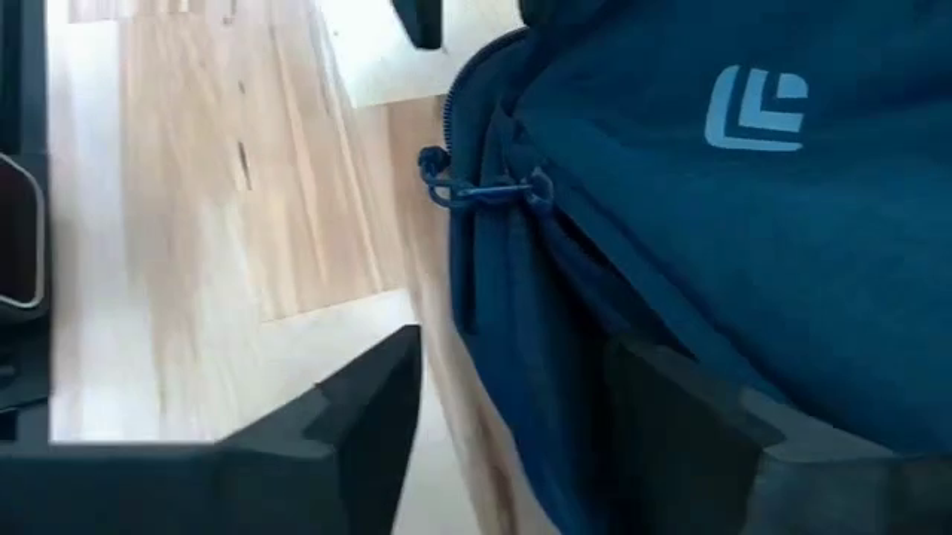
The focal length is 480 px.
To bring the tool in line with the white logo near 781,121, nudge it right.
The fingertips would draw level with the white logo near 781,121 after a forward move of 30 millimetres.
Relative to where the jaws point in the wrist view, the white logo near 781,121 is 48 millimetres up.
